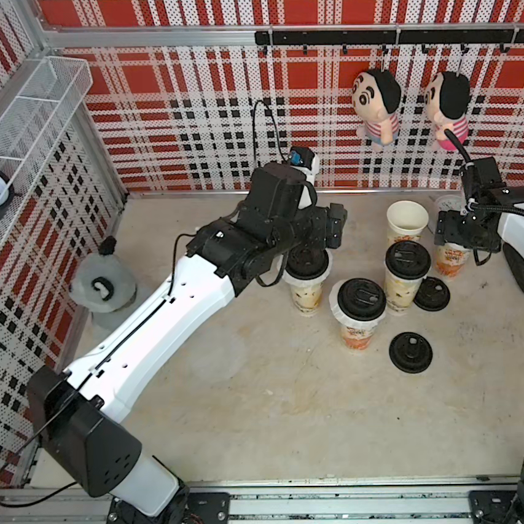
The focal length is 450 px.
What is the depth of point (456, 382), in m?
0.901
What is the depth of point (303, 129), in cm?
114.1
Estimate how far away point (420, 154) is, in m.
1.211
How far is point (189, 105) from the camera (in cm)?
106.8
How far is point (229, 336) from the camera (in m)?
0.968
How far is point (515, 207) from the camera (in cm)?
66.0
